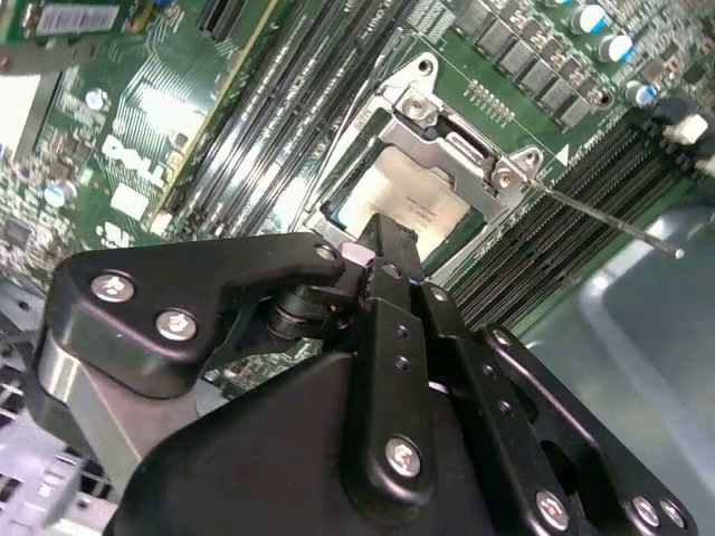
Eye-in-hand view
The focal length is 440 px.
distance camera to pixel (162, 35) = 15.9 cm
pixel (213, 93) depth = 16.9 cm
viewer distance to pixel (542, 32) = 15.7 cm
